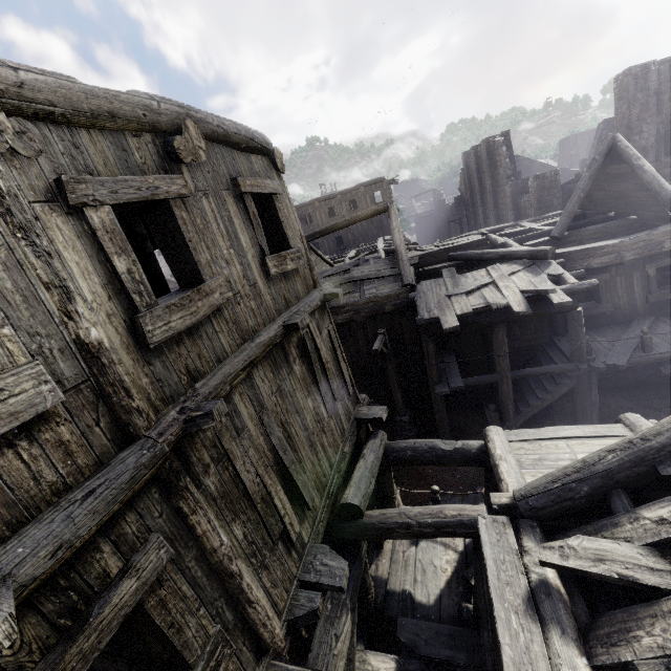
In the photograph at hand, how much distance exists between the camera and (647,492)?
153 inches

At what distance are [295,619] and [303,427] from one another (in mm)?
2241

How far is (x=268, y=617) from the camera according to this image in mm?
3549

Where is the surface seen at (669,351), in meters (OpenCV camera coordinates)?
(10.14, 0.49, 10.19)

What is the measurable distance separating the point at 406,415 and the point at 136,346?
1150 cm

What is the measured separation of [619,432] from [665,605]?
3683 millimetres

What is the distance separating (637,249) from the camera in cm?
1138

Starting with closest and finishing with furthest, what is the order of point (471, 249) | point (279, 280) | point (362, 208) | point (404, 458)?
point (279, 280), point (404, 458), point (471, 249), point (362, 208)

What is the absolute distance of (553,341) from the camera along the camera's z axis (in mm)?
12570

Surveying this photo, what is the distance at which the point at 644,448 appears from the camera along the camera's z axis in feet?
11.6

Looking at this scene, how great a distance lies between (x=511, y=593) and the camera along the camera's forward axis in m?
3.47

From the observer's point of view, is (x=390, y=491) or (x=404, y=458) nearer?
(x=404, y=458)

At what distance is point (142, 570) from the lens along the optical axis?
247 centimetres

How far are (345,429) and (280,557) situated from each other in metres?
2.96

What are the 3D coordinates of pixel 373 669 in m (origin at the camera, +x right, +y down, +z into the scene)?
(0.63, 5.53, 5.56)

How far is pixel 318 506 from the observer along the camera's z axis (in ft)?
16.7

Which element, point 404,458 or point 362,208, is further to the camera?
point 362,208

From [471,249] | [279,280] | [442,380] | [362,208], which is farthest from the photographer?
[362,208]

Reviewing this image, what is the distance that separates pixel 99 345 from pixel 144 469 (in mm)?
1011

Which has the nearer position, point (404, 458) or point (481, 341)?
point (404, 458)

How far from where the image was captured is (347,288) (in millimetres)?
14422

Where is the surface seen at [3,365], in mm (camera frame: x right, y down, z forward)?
(-2019, 182, 2041)

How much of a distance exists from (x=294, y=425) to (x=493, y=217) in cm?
3208
